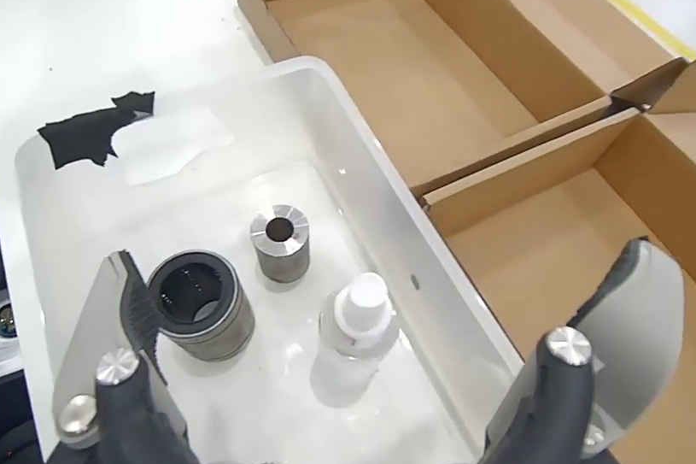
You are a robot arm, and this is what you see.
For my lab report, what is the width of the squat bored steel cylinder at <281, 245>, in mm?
35 mm.
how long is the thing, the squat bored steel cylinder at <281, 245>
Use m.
0.056 m.
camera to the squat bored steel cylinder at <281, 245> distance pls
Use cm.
26.2 cm.
